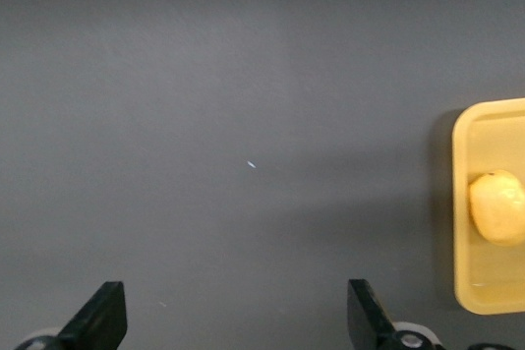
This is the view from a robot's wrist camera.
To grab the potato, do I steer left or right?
right
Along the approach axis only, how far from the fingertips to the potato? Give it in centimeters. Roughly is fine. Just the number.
26
